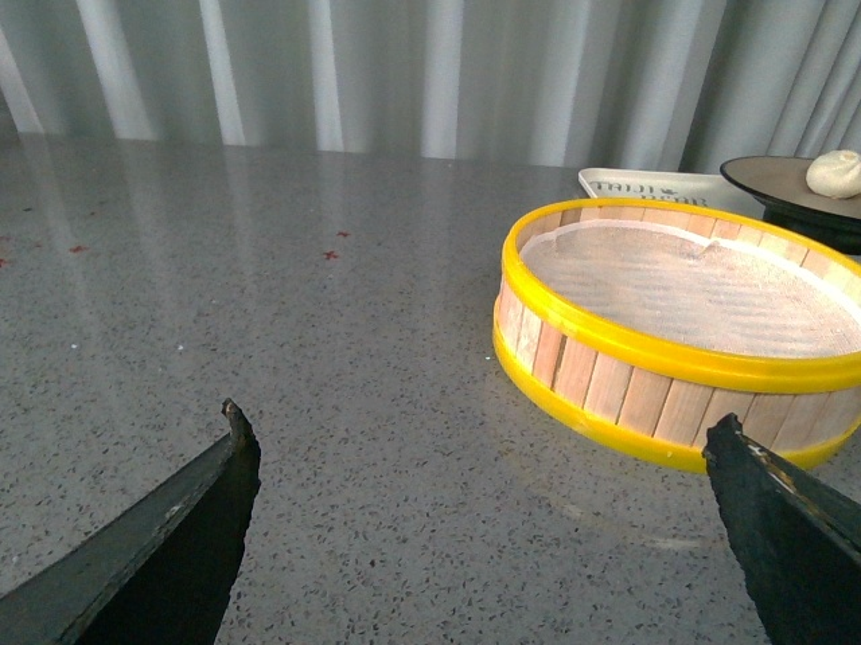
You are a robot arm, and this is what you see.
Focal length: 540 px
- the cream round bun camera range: 51.6 centimetres.
